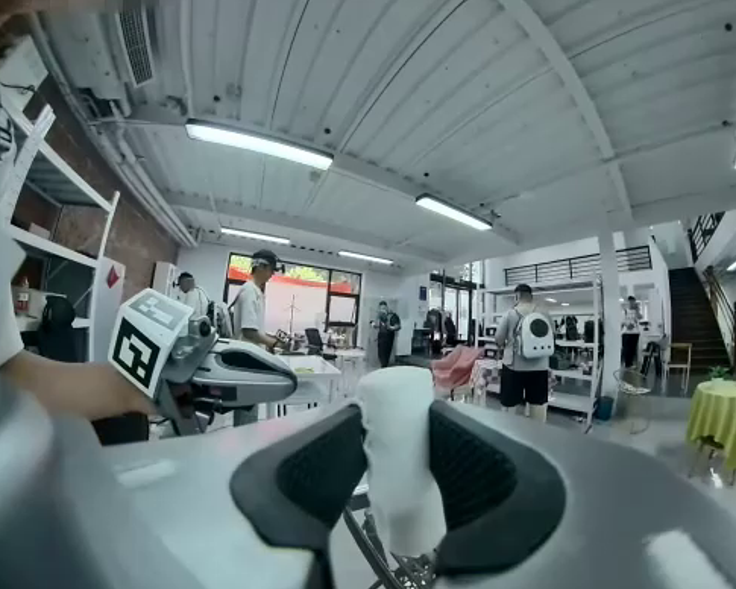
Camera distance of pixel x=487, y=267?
Approximately 5.23 m

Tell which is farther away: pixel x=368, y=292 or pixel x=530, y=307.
Pixel x=368, y=292

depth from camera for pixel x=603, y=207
Approximately 2.05 m

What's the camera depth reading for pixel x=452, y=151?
Approximately 1.88 m

